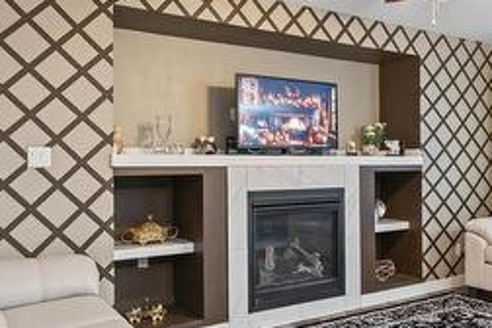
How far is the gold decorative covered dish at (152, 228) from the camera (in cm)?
370.7
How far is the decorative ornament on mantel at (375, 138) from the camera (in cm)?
493.4
